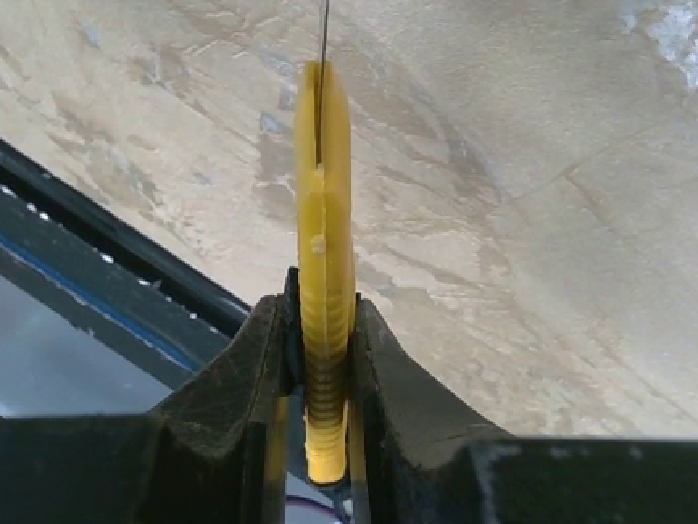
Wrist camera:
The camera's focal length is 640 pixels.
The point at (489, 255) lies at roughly 22 centimeters from the camera.
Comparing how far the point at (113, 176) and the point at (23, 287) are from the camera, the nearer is the point at (113, 176).
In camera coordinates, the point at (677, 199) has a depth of 18 centimeters.
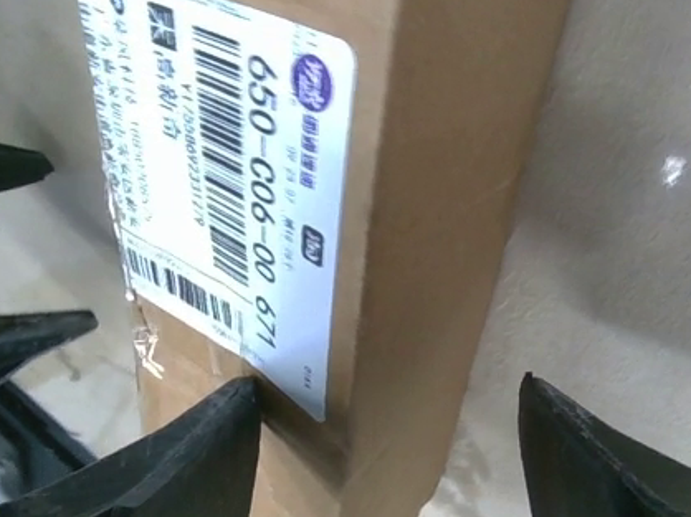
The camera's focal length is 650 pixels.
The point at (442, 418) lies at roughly 18 centimeters from the camera.
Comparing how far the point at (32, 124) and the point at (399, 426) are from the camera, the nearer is the point at (399, 426).
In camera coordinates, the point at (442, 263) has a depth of 13 centimeters.
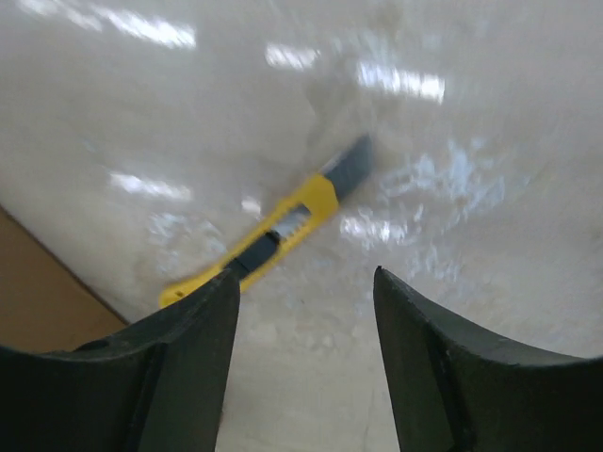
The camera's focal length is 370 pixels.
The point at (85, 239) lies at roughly 22 centimeters from the camera.
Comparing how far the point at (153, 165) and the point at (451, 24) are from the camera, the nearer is the point at (451, 24).
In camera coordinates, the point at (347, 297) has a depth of 23 centimeters.
